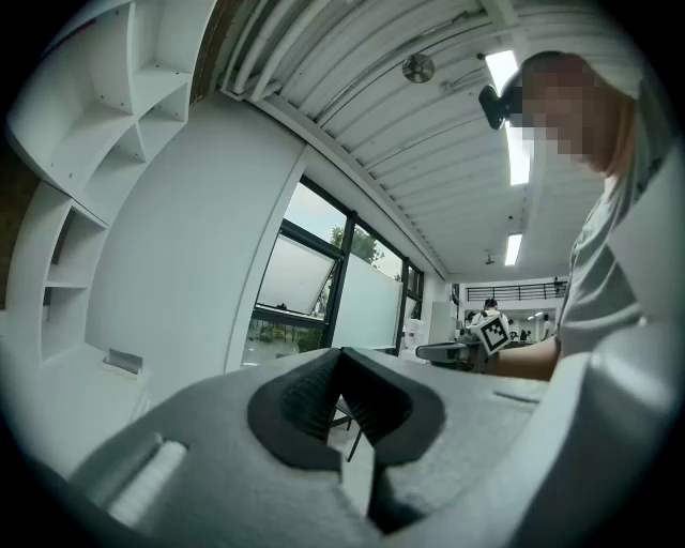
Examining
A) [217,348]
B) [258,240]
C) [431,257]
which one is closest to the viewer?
[217,348]

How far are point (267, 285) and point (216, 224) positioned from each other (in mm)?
751

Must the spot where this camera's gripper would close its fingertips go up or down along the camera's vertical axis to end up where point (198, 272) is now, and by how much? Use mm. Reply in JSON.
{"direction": "up", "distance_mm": 50}

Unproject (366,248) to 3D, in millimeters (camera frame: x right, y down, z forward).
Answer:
(356, -355, 2455)

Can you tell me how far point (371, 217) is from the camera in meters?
2.280

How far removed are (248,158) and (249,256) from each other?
0.778m

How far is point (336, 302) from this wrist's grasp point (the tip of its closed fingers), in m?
1.719

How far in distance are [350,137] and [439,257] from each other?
3.219 m

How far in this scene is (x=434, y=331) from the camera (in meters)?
3.102

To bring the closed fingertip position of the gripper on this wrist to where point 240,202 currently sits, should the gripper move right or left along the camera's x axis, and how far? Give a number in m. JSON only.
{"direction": "left", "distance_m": 0.728}

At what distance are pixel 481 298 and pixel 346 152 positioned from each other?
7.768 meters

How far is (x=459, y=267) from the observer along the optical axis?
374.1 cm

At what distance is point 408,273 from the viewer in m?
3.178

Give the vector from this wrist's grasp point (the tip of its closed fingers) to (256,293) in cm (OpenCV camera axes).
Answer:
(-59.0, 9.4, 88.9)

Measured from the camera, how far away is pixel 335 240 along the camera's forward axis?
2.044 metres

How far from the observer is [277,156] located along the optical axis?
3.819ft

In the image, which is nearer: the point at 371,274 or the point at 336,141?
the point at 336,141

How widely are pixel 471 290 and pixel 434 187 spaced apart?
21.829 ft

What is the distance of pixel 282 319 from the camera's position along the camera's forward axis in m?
1.407

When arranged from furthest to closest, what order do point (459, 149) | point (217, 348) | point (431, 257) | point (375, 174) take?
point (431, 257) > point (375, 174) > point (459, 149) > point (217, 348)

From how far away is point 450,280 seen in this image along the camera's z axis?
13.936 feet

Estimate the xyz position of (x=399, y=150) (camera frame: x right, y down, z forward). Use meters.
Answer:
(0.613, -1.326, 1.465)

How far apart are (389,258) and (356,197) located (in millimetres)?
1353

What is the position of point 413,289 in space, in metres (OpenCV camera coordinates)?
(1.616, 0.408, 3.535)

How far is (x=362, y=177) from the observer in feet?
5.656

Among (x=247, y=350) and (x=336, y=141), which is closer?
(x=247, y=350)

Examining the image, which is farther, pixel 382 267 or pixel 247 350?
pixel 382 267
